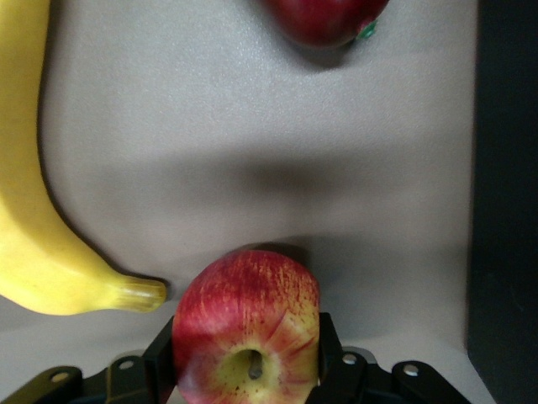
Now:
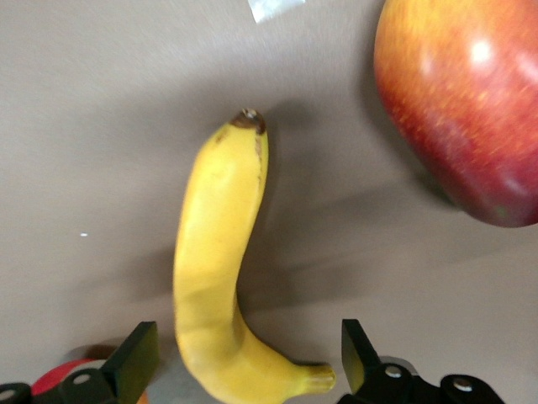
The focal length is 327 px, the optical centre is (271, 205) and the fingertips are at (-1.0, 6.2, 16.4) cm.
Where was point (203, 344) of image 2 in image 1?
out of view
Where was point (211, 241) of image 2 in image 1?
out of view
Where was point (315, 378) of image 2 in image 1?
[133, 289]
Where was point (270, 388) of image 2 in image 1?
[53, 277]
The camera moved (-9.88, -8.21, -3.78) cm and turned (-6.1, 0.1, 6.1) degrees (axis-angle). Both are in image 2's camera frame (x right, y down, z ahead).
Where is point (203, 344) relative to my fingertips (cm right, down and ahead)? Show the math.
Match in image 1: out of view, so can't triangulate
Depth ~ 16.5 cm
Right of the camera = (x - centre x) * depth / focal length = (203 - 271) * 16.5 / 327 = -3.4 cm
Down from the camera = (y - centre y) * depth / focal length = (344 - 205) * 16.5 / 327 = 7.0 cm
Offset = (right, down, depth) - fingertips = (-3.4, 7.0, 16.5) - (-1.0, 6.2, 16.4) = (-2.4, 0.8, 0.1) cm
Is that point where the fingertips would close? maybe
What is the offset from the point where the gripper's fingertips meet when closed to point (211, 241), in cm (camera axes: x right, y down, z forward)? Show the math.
Match in image 1: out of view, so can't triangulate
Depth ~ 14.5 cm
Right of the camera = (x - centre x) * depth / focal length = (211 - 271) * 14.5 / 327 = -2.7 cm
Down from the camera = (y - centre y) * depth / focal length = (241 - 205) * 14.5 / 327 = 1.6 cm
Offset = (right, down, depth) - fingertips = (-2.7, 1.6, 14.5) - (-1.0, 6.2, 16.4) = (-1.7, -4.6, -1.9) cm
Is that point where the fingertips would close? no
